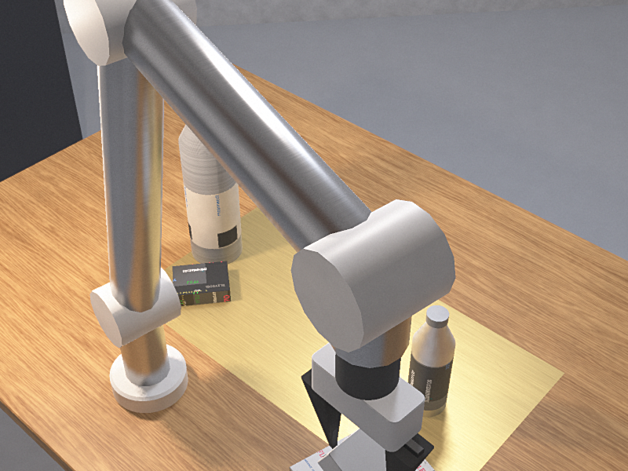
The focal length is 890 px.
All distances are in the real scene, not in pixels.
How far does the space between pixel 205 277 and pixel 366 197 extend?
0.37 metres

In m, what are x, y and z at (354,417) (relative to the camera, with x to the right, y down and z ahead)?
(0.034, 0.154, 0.754)

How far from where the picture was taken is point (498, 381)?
4.332ft

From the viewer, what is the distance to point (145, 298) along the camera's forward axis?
114.4 centimetres

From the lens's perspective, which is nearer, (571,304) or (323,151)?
(571,304)

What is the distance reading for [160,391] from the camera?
1.26m

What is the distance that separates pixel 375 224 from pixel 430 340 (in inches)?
22.06

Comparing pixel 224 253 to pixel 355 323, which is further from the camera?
pixel 224 253

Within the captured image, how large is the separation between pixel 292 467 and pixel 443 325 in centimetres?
27.4

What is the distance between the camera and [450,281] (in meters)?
0.67

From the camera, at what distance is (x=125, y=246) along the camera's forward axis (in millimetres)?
1051

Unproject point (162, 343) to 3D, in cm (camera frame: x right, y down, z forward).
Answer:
(-21.2, 15.0, 123.7)

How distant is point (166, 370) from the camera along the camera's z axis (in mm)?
1276

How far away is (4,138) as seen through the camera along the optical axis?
108.01 inches

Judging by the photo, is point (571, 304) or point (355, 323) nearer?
point (355, 323)

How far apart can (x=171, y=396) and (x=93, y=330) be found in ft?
0.68

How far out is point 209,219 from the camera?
4.718 ft
